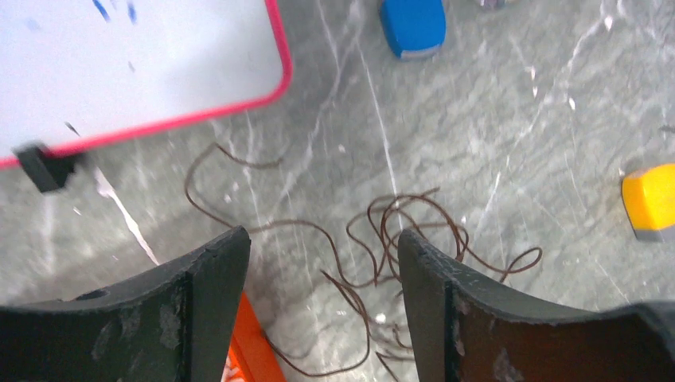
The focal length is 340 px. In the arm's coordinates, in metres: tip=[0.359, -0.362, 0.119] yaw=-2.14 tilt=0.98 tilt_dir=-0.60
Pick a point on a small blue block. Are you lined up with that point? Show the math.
Small blue block: pixel (413, 17)
Spot straight below the gripper: (321, 229)
Gap right in the image: about 0.064 m
Gap up in the image: about 0.154 m
Image right, in the arm's axes = (cos(yaw), sin(yaw)) = (cos(-2.14), sin(-2.14)) = (-0.539, -0.842)
Image up, in the arm's axes = (-sin(yaw), cos(yaw)) = (0.842, -0.539)
Move = gap right * image right + gap up * image up = 0.064 * (-0.539, -0.842) + 0.154 * (0.842, -0.539) = (0.095, -0.137) m
New position = tip + move = (0.359, -0.362) + (0.095, -0.137) = (0.454, -0.499) m
Distance to move = sqrt(0.095^2 + (-0.137)^2) = 0.167 m
Lined up (within 0.02 m)? 0.167 >= 0.02, so no
